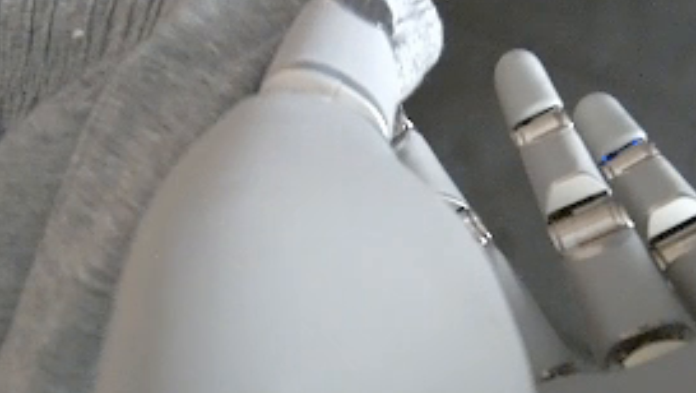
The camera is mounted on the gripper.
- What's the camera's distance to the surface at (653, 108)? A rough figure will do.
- 47 centimeters
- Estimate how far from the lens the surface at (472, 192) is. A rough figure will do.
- 50 centimeters
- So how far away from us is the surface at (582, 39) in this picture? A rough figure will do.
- 48 centimeters
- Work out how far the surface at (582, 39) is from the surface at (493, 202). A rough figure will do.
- 15 centimeters
